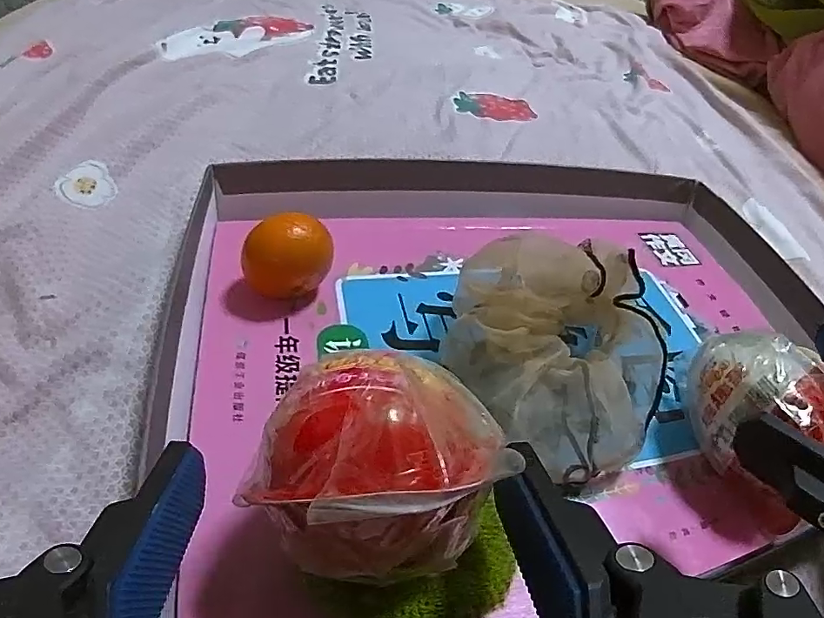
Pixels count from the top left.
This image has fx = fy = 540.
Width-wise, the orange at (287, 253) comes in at 3.7 centimeters.
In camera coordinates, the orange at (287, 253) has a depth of 20.8 centimeters.
